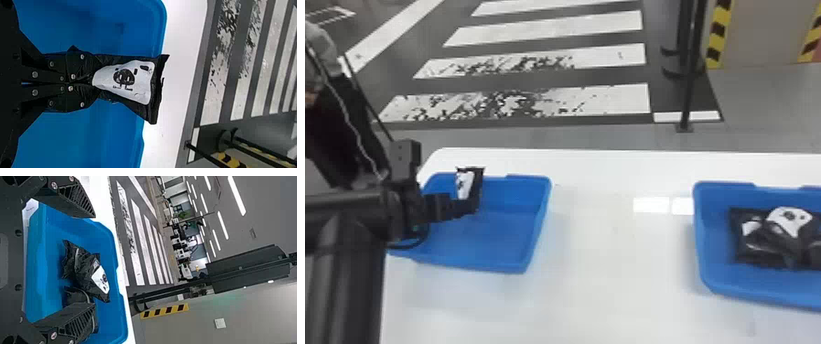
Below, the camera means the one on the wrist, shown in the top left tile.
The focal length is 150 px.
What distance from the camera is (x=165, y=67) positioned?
324 mm

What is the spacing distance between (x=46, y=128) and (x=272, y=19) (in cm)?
335.2

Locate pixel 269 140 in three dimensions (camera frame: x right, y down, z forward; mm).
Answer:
(2781, 1316, 3459)

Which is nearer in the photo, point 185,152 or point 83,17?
point 83,17

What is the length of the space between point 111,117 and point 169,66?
16.0 cm

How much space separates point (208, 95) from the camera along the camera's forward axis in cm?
177.3

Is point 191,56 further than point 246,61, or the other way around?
point 246,61

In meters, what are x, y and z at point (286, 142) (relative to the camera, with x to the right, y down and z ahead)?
(4.026, 1.733, 4.406)

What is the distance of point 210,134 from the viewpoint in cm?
195.1

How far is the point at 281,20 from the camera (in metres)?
2.743

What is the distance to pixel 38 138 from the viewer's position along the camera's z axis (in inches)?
8.22

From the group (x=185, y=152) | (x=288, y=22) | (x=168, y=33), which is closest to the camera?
(x=168, y=33)

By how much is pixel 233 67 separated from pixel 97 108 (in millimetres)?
2152

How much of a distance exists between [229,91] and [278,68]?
1.921m

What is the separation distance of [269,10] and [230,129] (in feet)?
6.507

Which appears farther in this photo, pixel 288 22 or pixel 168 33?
pixel 288 22

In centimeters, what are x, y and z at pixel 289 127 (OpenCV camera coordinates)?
(416.6, 131.4, 444.5)

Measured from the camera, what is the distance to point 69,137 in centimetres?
23.4

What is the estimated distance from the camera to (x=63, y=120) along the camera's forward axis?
0.225m

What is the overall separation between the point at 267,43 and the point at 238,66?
0.988m

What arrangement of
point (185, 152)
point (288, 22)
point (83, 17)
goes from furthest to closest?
point (288, 22) → point (185, 152) → point (83, 17)

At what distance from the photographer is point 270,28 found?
98.28 inches

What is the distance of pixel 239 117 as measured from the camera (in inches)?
92.98
